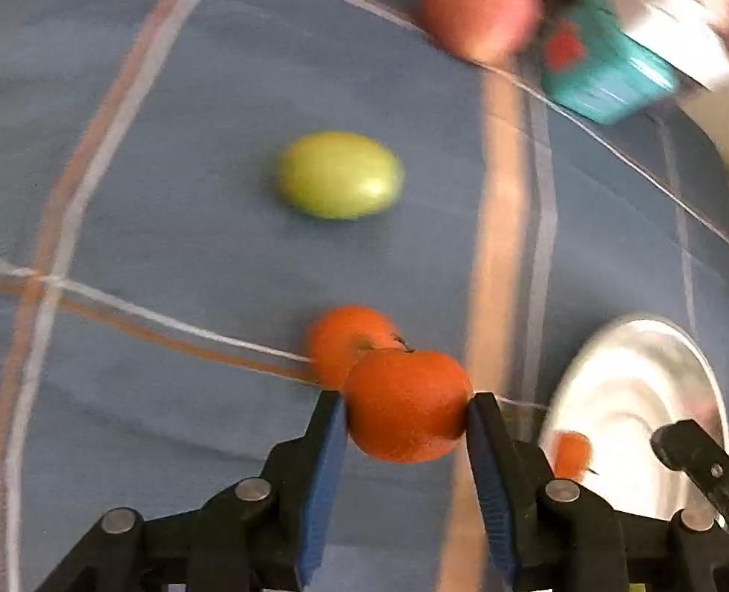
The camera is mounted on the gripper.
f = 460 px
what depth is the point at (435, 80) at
25.6 cm.
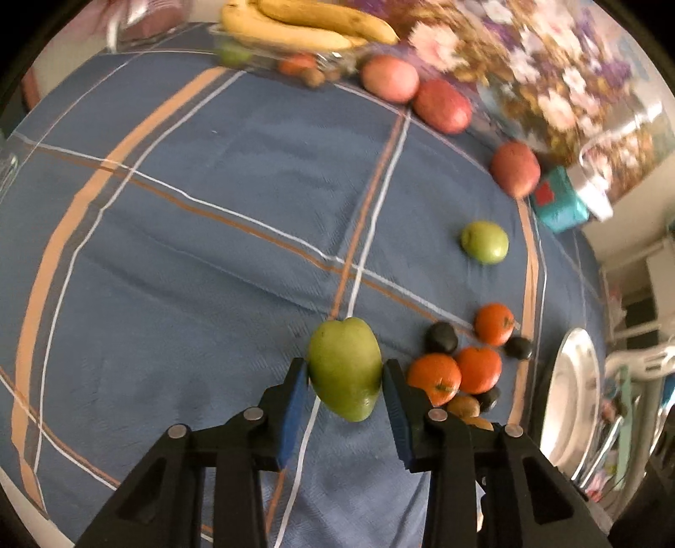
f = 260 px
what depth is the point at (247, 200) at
16.4 cm.
